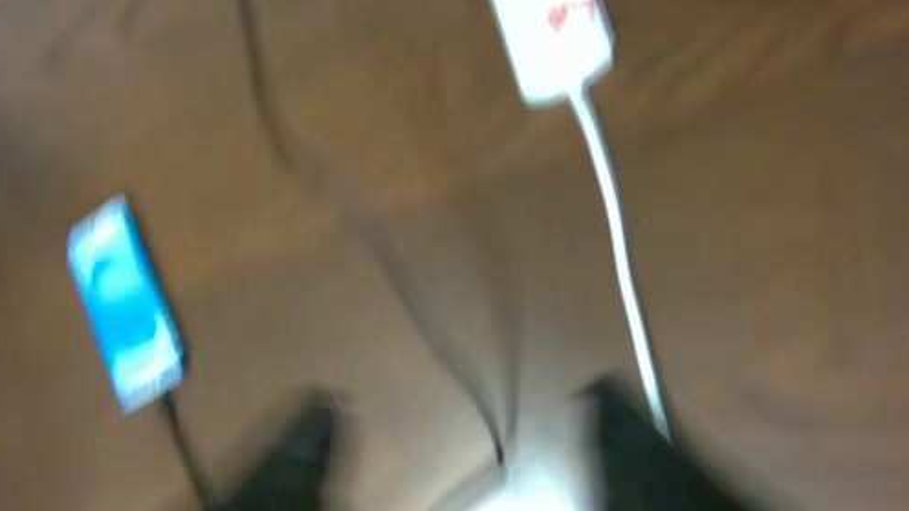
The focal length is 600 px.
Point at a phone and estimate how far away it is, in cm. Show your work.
Pixel: (140, 339)
Edges: (90, 214), (160, 395)
Size in the image = √((160 - 90)² + (395 - 214)²) = 194 px
Actual size ≈ 17.4 cm
Distance = focal length · actual size / size in the image = 600 · 17.4 / 194 = 53.8 cm
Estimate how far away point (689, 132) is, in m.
0.391
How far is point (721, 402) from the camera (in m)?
0.373
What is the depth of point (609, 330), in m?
0.396
